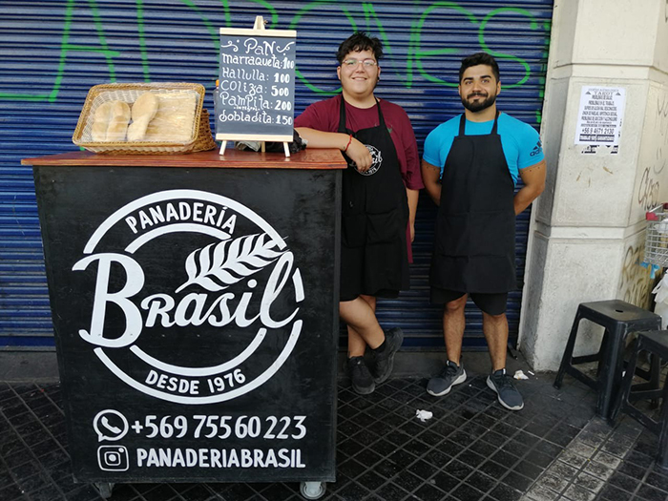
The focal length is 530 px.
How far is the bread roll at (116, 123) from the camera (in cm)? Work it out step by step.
Edge pixels: (121, 100), (114, 142)
Real span ≈ 20.1 cm
Span in the image = sqrt((121 - 114)^2 + (142 - 100)^2) = 43 px
Distance from the camera = focal length * real span / span in the image = 530 * 20.1 / 43 = 247.7 cm
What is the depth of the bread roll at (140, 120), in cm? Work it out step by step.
Edge pixels: (152, 93), (128, 141)
Real span ≈ 26.2 cm
Span in the image = sqrt((152 - 128)^2 + (141 - 93)^2) = 54 px
Distance from the camera = focal length * real span / span in the image = 530 * 26.2 / 54 = 257.1 cm
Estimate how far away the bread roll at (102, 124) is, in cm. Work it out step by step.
Edge pixels: (104, 102), (97, 142)
Real span ≈ 19.5 cm
Span in the image = sqrt((104 - 97)^2 + (142 - 102)^2) = 41 px
Distance from the camera = focal length * real span / span in the image = 530 * 19.5 / 41 = 252.1 cm
